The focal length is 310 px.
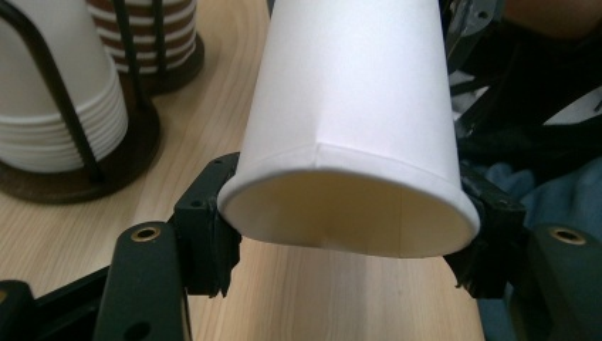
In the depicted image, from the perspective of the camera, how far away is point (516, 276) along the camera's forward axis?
71mm

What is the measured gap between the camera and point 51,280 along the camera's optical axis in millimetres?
163

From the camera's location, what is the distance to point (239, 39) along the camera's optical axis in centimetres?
32.3

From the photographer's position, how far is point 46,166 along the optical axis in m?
0.177

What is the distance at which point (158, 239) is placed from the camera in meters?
0.068

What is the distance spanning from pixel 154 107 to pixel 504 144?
353mm

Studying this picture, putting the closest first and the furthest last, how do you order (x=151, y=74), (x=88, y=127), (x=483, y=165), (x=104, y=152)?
(x=88, y=127) < (x=104, y=152) < (x=151, y=74) < (x=483, y=165)

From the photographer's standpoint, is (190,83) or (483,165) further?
(483,165)

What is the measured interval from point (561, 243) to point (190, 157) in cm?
21.4

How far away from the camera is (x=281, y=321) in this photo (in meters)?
0.181

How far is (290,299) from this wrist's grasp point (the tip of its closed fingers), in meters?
0.108

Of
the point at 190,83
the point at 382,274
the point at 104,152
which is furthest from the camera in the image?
the point at 190,83

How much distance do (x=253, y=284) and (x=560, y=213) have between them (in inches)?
10.45

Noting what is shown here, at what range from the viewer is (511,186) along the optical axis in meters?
0.302

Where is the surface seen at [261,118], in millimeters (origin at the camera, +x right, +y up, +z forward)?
(-9, 12, 70)

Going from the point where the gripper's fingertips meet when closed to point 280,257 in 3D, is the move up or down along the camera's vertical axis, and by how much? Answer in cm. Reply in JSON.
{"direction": "down", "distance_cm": 5.1}

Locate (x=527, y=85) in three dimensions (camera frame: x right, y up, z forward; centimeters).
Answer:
(24.7, 9.1, 33.0)

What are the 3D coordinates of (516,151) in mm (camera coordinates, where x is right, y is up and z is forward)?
(234, 20, 329)

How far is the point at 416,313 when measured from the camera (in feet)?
0.676

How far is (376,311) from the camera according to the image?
20.0 cm

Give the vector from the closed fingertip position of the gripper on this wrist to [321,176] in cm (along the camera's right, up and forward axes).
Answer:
(-0.7, 0.5, -5.5)

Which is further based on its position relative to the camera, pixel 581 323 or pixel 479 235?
pixel 479 235

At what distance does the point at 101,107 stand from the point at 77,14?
1.89 inches

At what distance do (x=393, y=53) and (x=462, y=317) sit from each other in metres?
0.216

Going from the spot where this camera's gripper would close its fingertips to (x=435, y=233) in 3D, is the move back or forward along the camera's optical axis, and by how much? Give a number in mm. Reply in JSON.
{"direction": "back", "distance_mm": 40}

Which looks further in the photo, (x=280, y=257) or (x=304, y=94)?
(x=280, y=257)

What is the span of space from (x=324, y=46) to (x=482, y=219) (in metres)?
0.056
